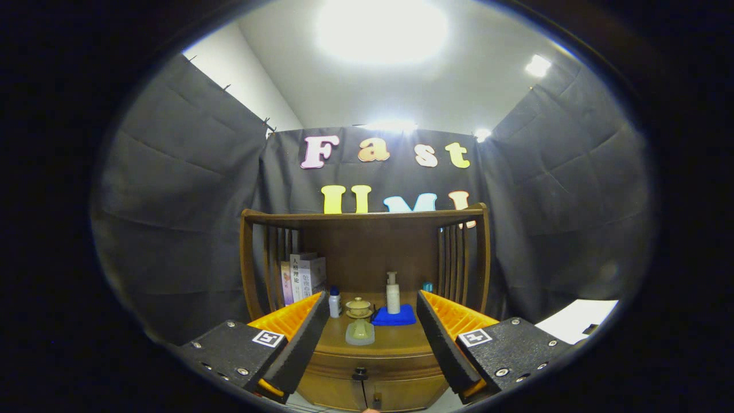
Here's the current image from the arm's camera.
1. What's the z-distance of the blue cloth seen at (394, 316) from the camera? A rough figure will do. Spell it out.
five hundred forty-three millimetres
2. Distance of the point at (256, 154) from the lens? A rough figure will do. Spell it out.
one thousand two hundred thirty millimetres
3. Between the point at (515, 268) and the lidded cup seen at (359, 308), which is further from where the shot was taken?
the point at (515, 268)
